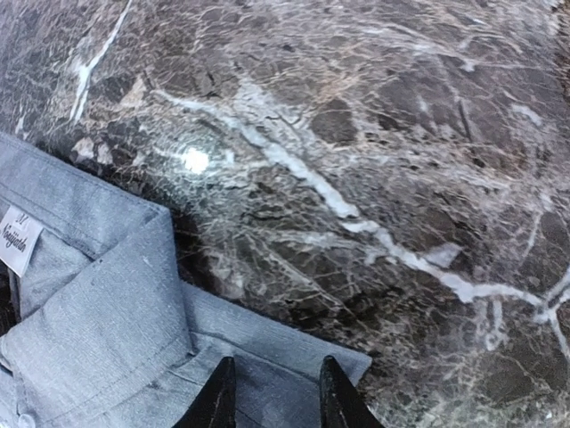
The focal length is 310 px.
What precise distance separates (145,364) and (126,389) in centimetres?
1.5

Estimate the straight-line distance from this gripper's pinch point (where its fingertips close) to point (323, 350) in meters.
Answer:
0.017

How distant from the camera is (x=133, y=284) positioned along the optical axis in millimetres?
87

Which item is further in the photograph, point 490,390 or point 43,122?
point 43,122

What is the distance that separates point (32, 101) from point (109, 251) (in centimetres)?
12.3

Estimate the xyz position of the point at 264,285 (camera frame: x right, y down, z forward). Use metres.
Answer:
(-0.004, 0.025, 0.105)

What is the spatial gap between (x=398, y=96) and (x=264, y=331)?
93 mm

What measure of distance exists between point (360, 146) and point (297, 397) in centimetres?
8.8

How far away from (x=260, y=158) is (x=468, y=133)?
0.251 feet

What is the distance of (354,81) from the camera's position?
100 millimetres

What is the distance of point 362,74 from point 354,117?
0.017m

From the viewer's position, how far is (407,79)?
0.097 metres

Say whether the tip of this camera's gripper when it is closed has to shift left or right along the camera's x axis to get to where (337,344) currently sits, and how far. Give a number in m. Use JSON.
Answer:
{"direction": "right", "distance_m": 0.021}

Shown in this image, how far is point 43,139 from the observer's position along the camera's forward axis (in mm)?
125

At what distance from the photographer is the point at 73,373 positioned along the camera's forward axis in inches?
3.31

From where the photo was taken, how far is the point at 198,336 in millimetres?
93

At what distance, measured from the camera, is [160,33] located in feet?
0.373

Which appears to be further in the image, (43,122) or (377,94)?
(43,122)

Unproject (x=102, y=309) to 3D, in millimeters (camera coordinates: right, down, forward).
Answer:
(-56, 31, 84)

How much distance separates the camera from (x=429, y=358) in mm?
94

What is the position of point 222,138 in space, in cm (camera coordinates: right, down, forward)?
(-2.0, -2.8, 10.8)

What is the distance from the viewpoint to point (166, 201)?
0.365ft

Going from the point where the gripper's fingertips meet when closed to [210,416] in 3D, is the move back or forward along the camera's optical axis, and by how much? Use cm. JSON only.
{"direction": "back", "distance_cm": 3.4}

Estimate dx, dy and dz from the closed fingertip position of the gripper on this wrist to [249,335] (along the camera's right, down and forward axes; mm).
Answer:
(-9, -12, 1)

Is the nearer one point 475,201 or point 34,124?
point 475,201
